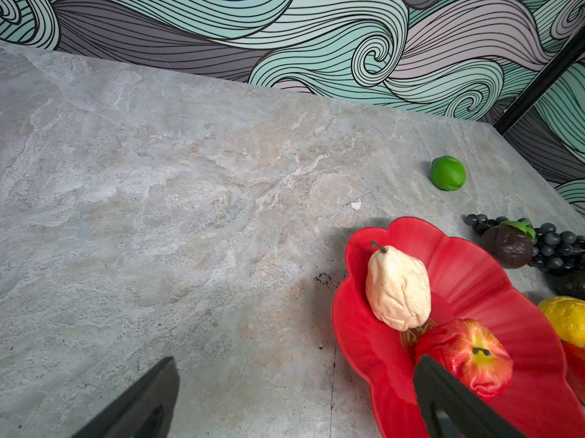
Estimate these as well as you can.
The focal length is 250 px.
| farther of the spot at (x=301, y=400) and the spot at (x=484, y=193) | The spot at (x=484, y=193). |
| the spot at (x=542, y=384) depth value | 0.237 m. |
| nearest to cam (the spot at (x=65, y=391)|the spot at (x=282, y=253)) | The spot at (x=65, y=391). |
